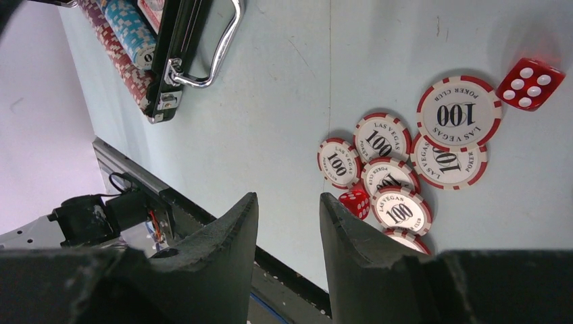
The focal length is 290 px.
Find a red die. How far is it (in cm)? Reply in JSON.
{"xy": [530, 82], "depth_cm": 11.8}
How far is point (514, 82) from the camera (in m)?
0.121
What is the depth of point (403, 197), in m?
0.183
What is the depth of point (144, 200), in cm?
54.0
